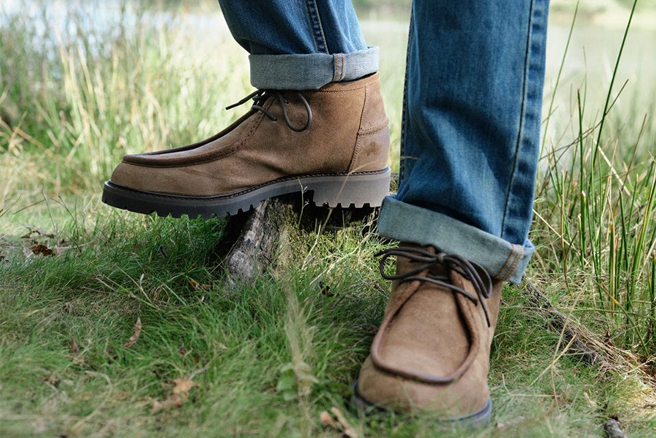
camera distance the suede chukka boot located at (x=268, y=156) minus the rolled denim cuff located at (x=454, y=239) - 19.5 centimeters.
est. distance the suede chukka boot located at (x=268, y=156) to the tree stump located at (x=273, y=231) - 8.8 centimeters.
the lug rubber sole located at (x=252, y=196) minus the spot at pixel (x=508, y=192) depth - 19.4 centimeters.
the tree stump range from camera - 116.4 centimeters.
the spot at pixel (x=79, y=286) to the rolled denim cuff located at (x=454, y=239) straight line - 41.5 centimeters.
the spot at pixel (x=618, y=376) range from camera - 103.0 centimeters.
depth at the spot at pixel (x=79, y=286) - 109.5 centimeters.
viewer distance to the spot at pixel (x=292, y=43) - 111.5 centimeters.
